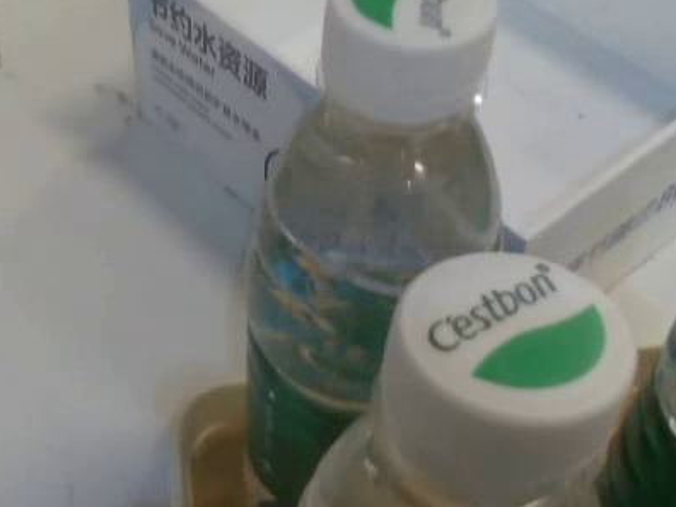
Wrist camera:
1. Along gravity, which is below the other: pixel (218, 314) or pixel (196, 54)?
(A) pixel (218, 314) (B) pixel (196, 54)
A
